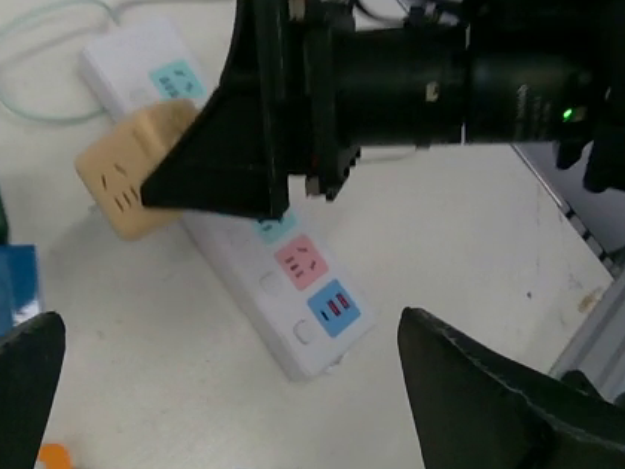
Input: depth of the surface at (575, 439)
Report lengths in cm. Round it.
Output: Around 7 centimeters.
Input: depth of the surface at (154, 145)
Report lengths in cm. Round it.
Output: Around 28 centimeters.
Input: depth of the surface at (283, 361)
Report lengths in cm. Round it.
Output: Around 43 centimeters.
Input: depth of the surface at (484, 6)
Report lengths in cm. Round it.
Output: Around 22 centimeters.
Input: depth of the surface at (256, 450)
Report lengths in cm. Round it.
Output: Around 41 centimeters.
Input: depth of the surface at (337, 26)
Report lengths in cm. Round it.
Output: Around 25 centimeters.
